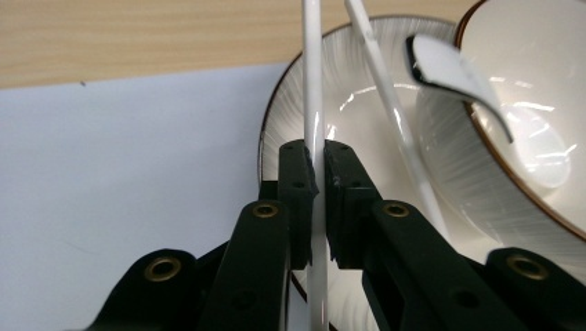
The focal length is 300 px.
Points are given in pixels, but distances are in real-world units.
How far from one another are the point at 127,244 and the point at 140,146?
0.048m

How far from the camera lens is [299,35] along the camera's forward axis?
8.65 inches

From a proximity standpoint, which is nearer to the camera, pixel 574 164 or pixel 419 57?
pixel 419 57

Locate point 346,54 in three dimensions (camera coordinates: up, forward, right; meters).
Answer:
(0.059, 0.159, 0.029)

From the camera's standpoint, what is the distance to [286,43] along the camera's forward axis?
215 mm

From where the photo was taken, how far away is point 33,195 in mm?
134

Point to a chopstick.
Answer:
(311,83)

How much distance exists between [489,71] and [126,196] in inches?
7.13

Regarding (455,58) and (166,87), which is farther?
(166,87)

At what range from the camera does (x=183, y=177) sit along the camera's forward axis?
148 millimetres

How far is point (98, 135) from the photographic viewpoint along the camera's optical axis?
0.148 metres

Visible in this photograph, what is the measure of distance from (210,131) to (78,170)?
0.064 metres

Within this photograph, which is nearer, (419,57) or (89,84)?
(419,57)

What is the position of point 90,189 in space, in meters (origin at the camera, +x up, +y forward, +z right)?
(-0.012, 0.138, -0.094)

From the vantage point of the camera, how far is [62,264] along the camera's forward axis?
0.411 ft

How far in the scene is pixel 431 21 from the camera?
0.164 metres

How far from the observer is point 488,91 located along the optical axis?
3.87 inches

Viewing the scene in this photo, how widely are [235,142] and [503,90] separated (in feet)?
0.452
